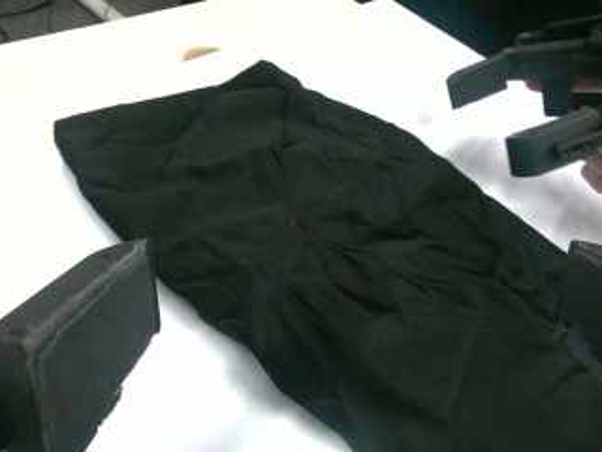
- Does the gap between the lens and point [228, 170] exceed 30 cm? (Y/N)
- N.
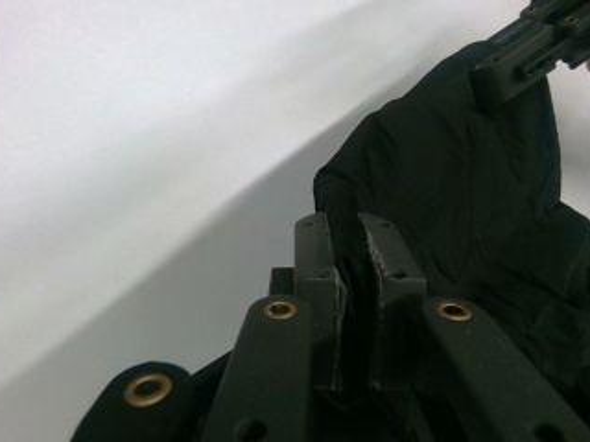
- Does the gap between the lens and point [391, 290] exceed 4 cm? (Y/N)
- Y.
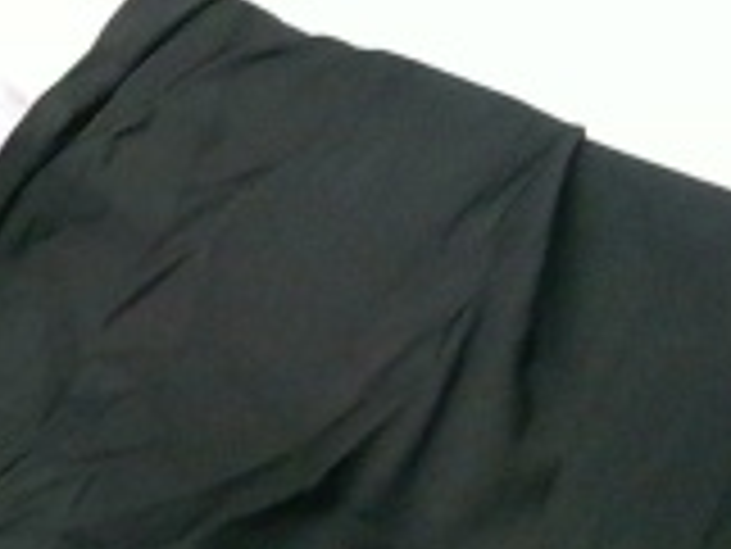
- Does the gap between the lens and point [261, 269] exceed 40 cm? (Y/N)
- N.
